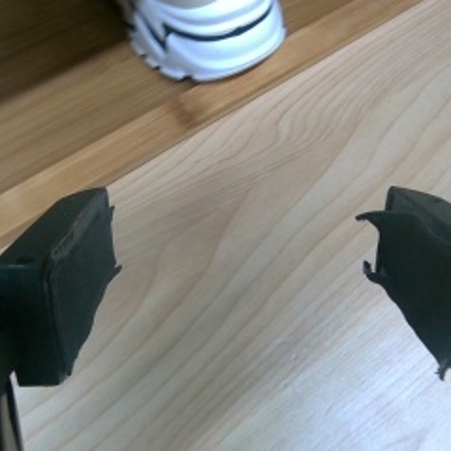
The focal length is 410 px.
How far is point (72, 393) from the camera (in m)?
0.174
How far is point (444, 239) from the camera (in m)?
0.083
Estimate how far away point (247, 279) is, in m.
0.197
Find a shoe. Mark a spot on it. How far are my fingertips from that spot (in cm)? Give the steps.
Where the fingertips would meet: at (238, 208), depth ≈ 10.8 cm
Shoe: at (202, 40), depth ≈ 20.9 cm
Forward = object depth − fingertip depth = 20.9 − 10.8 = 10.1 cm
Right of the fingertips ≈ -1.4 cm
Down from the fingertips ≈ -9.0 cm
Total distance = √(forward² + right² + down²) = √(10.1² + (-1.4)² + (-9.0)²) = 13.6 cm
